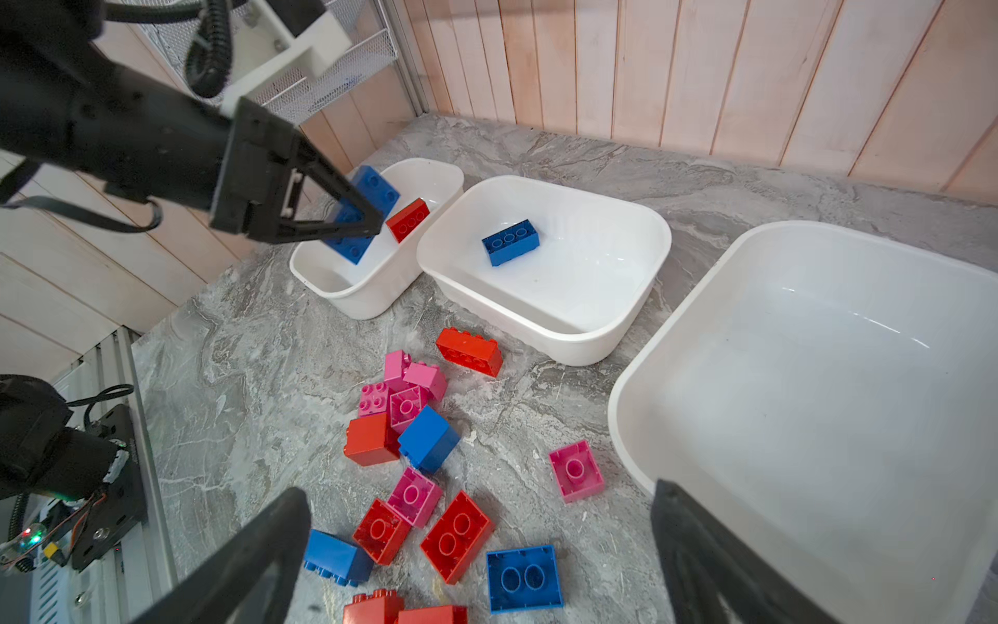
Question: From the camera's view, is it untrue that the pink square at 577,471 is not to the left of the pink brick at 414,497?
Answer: no

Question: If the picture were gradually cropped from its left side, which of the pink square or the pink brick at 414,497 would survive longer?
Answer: the pink square

